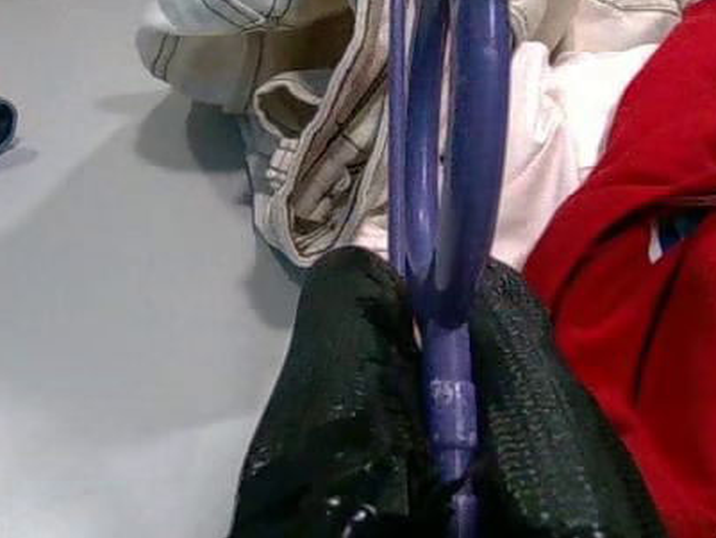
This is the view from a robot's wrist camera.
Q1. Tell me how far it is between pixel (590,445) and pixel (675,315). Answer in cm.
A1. 15.1 cm.

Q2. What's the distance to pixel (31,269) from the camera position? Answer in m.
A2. 0.291 m.

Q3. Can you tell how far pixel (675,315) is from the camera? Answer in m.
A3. 0.198 m.

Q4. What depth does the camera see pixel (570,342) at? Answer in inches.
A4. 7.8 in.

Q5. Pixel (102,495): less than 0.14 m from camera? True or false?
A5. False.

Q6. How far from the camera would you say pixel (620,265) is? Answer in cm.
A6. 21.4 cm.

